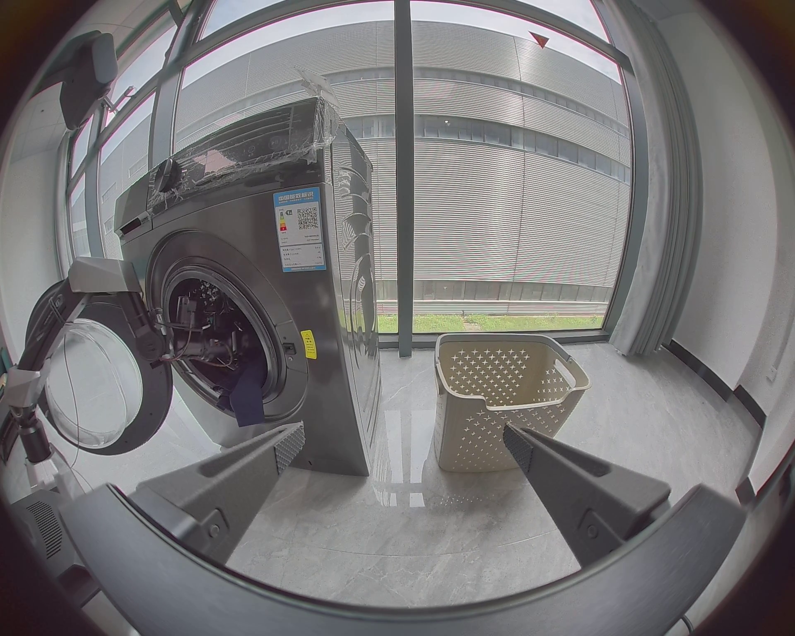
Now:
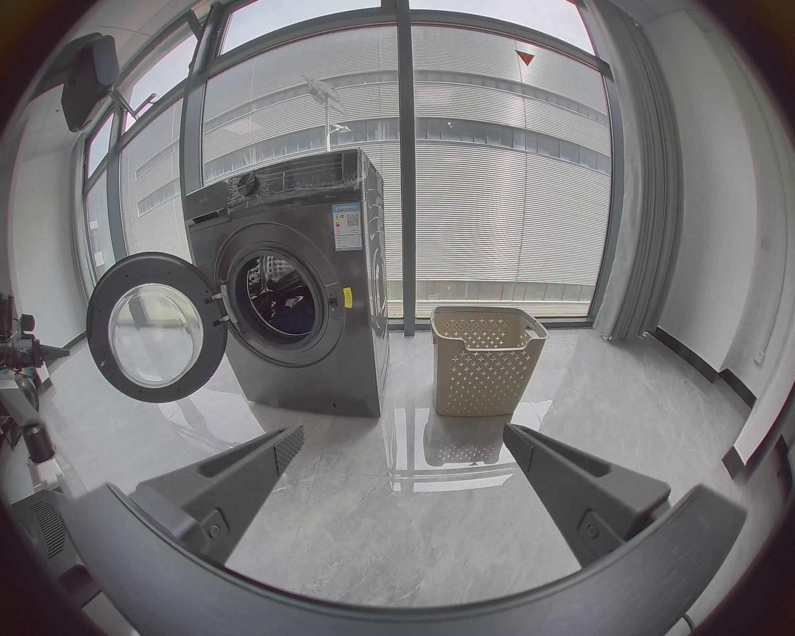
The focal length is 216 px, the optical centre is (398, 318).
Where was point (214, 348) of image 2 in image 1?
[157, 394]
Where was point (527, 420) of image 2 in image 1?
hidden
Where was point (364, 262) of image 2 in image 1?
[331, 287]
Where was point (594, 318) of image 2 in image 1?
[611, 331]
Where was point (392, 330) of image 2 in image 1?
[384, 349]
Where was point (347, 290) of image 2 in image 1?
[306, 333]
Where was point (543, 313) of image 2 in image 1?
[557, 327]
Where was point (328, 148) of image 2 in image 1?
hidden
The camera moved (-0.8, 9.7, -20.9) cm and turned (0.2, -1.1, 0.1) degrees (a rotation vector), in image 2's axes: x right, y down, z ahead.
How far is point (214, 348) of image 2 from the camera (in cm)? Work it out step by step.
Match in image 1: (157, 394)
Lens distortion: too large to triangulate
Estimated depth: about 55.8 cm
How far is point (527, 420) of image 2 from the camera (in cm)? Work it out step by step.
Match in image 1: hidden, so can't triangulate
Estimated depth: about 70.1 cm
